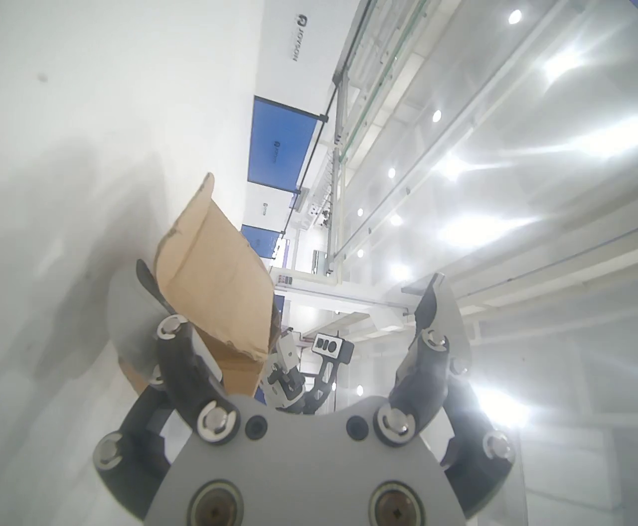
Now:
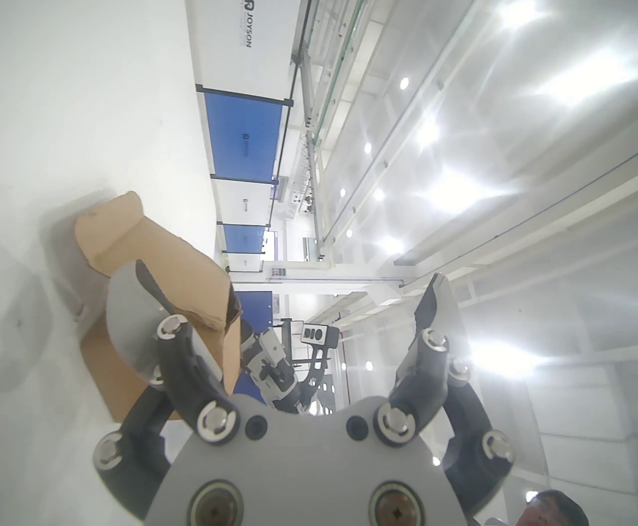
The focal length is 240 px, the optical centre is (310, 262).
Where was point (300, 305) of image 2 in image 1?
[301, 316]
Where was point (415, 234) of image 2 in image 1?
[427, 264]
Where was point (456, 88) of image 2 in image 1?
[488, 128]
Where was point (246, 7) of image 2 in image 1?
[299, 22]
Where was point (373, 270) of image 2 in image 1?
[378, 294]
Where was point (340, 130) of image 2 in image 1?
[367, 151]
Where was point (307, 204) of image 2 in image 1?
[323, 218]
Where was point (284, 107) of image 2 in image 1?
[318, 122]
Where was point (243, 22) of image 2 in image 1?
[294, 36]
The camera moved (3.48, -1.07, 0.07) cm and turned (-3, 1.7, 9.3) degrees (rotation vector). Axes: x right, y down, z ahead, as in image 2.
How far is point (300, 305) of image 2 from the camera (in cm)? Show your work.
Match in image 1: (301, 316)
Lens distortion: small
Corrected for the turn = (301, 316) rotated by (3, -1.7, -9.3) degrees = (302, 304)
Shift in x = 302 - 300 = 2 px, too small to triangulate
Estimated depth ~ 780.1 cm
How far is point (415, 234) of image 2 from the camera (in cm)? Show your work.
Match in image 1: (427, 264)
Lens distortion: small
Corrected for the turn = (427, 264) rotated by (3, -1.7, -9.3) degrees = (416, 233)
Shift in x = 416 - 415 = 1 px, too small to triangulate
Estimated depth ~ 508.8 cm
